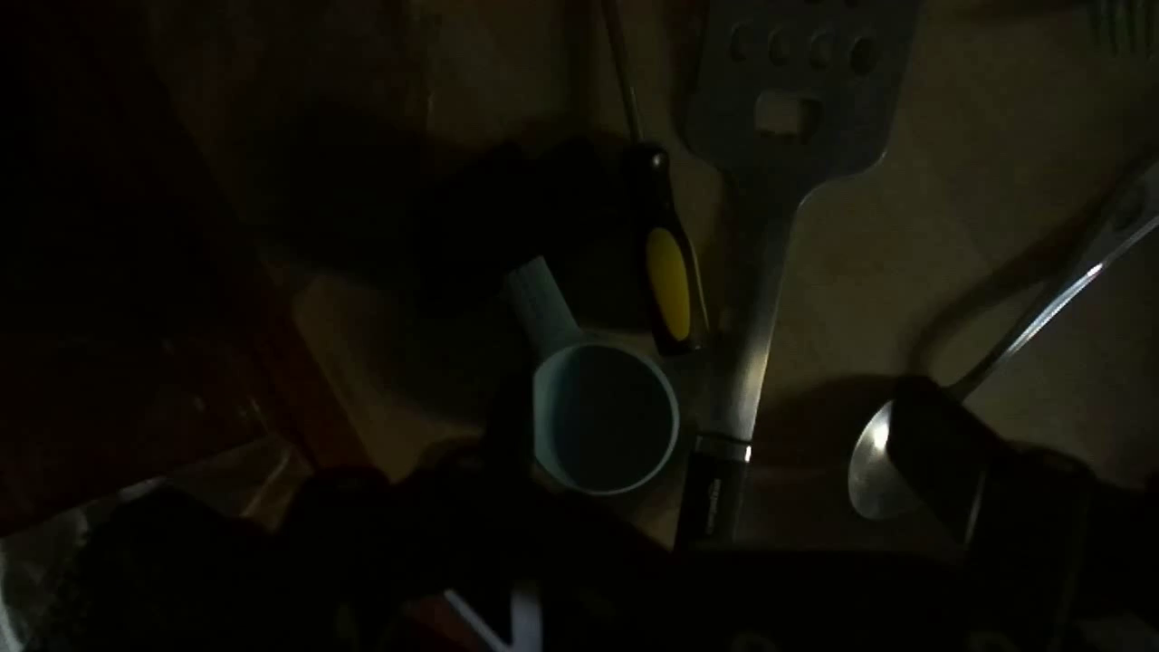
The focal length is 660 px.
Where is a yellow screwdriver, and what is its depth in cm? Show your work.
Location: (670, 256)
Edge pixels: (624, 180), (669, 171)
Size in pixels = sqrt((669 - 624)^2 + (180 - 171)^2) = 46 px
Real size ≈ 2.1 cm
Distance from the camera = focal length * real size / size in pixels = 660 * 2.1 / 46 = 30.1 cm
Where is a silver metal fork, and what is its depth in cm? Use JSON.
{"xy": [1116, 33], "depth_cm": 26.5}
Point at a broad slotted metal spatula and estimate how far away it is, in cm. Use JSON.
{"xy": [802, 57], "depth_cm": 28.7}
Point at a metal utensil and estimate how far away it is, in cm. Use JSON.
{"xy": [883, 499], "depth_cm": 29.2}
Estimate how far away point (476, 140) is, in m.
0.326
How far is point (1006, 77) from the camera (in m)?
0.275
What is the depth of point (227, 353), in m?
0.197
